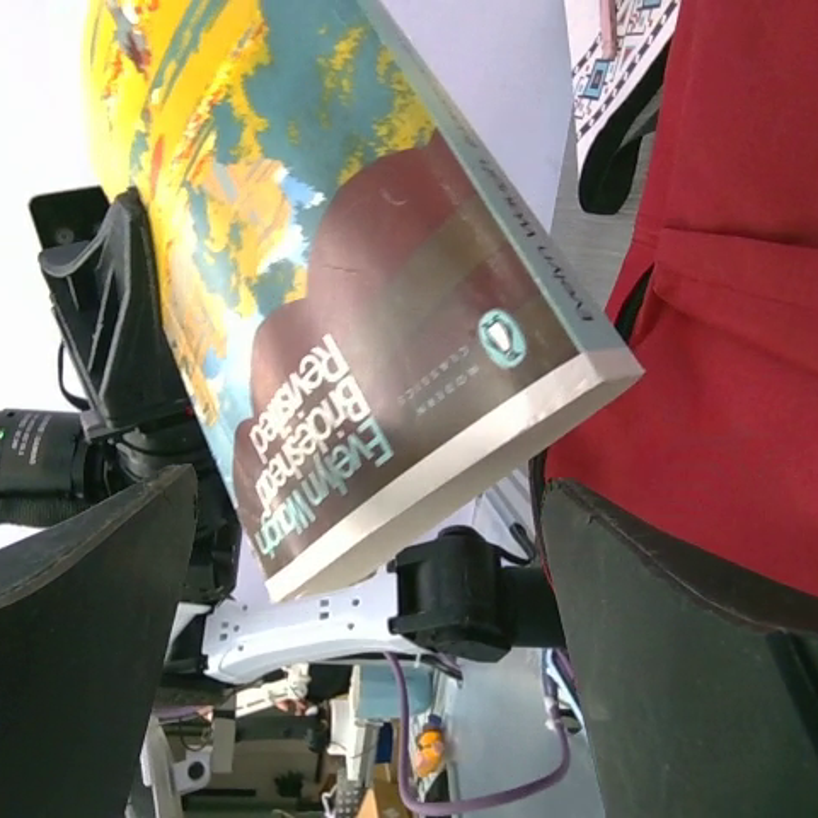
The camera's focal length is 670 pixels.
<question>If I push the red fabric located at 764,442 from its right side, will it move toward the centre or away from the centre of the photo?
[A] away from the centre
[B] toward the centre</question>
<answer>B</answer>
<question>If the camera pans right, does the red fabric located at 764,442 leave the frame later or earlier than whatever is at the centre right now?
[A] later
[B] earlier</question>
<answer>A</answer>
